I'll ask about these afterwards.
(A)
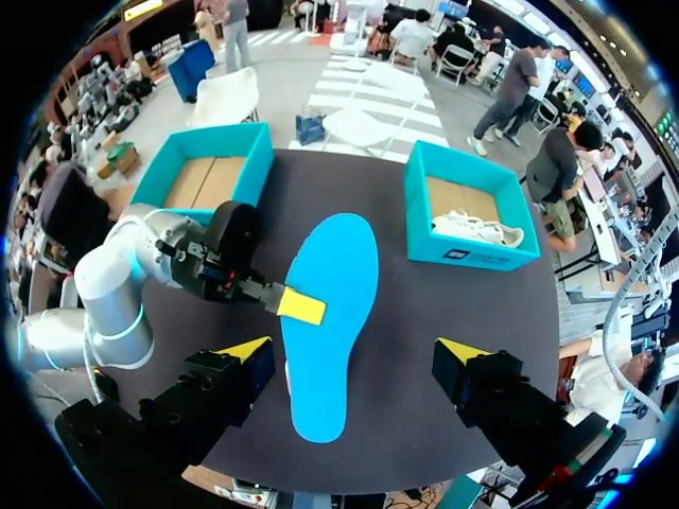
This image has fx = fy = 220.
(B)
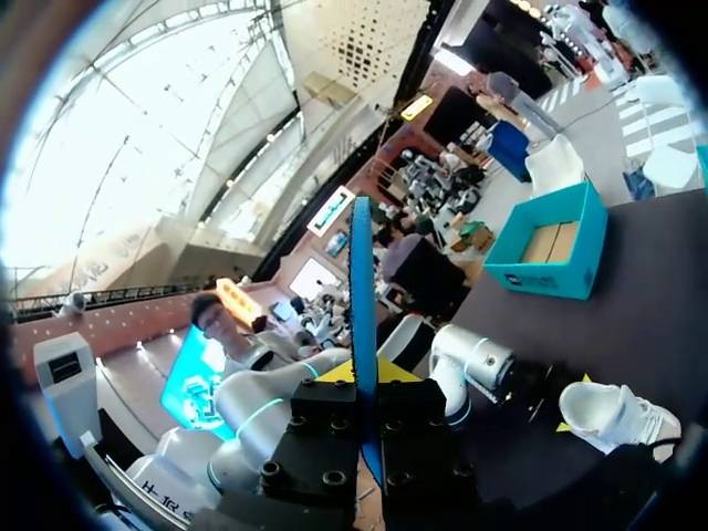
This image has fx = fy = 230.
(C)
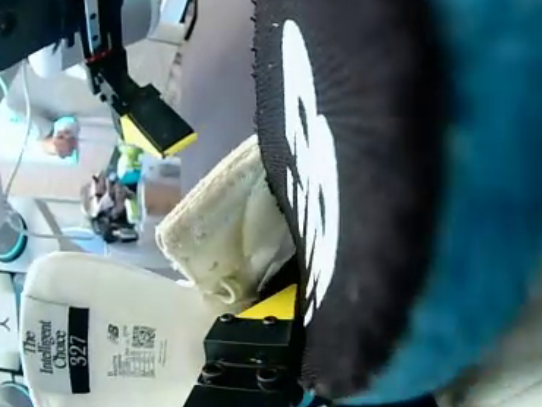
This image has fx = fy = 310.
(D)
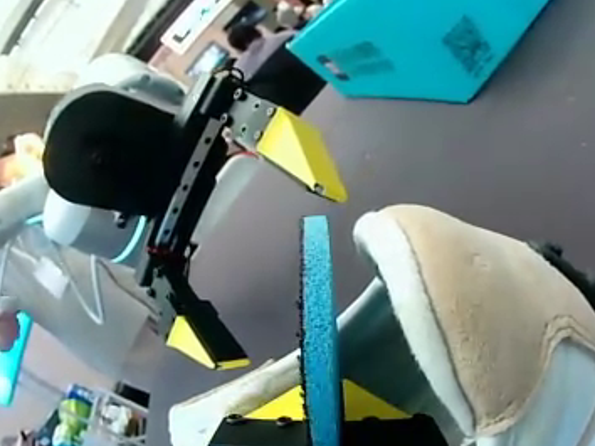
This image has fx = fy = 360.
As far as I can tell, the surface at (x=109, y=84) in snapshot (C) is 14.4 centimeters from the camera.
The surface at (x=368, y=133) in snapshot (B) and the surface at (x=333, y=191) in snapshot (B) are 226.5 centimeters apart.
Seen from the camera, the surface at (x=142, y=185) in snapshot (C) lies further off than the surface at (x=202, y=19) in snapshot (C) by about 143.0 centimeters.
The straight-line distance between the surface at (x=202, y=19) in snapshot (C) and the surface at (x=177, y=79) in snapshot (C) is 38.9 centimeters.
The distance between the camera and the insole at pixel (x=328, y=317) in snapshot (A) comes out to 20.2 centimeters.
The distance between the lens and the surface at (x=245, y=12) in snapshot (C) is 34.6 centimeters.
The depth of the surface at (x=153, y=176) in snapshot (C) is 202.5 centimeters.
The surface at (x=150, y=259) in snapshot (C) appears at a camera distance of 227.8 centimeters.
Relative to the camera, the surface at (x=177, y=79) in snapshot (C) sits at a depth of 92.0 centimeters.
